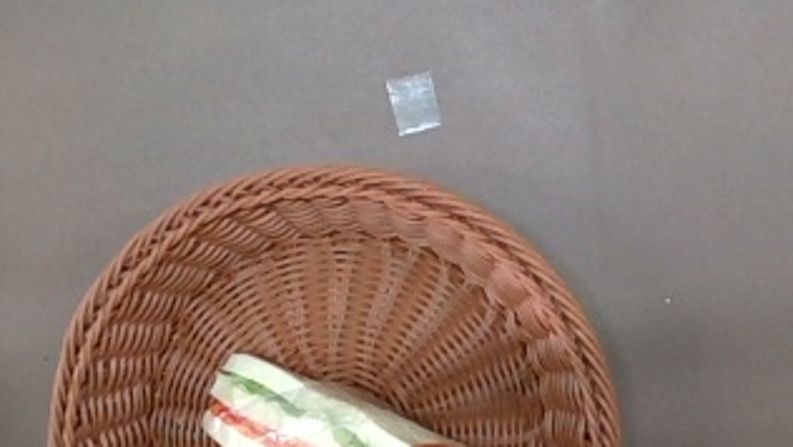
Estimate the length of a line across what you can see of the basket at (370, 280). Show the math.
Real size ≈ 29.5 cm
Edges: (51, 440), (618, 440)
Size in pixels = 618 - 51 = 567 px
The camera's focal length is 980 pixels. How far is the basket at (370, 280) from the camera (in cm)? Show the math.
Distance from the camera = focal length · real size / size in pixels = 980 · 29.5 / 567 = 51.0 cm
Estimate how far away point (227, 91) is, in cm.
53.0
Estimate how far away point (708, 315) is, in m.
0.548
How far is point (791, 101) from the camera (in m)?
0.529
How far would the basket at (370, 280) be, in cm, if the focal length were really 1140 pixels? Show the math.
Distance from the camera = focal length · real size / size in pixels = 1140 · 29.5 / 567 = 59.3 cm
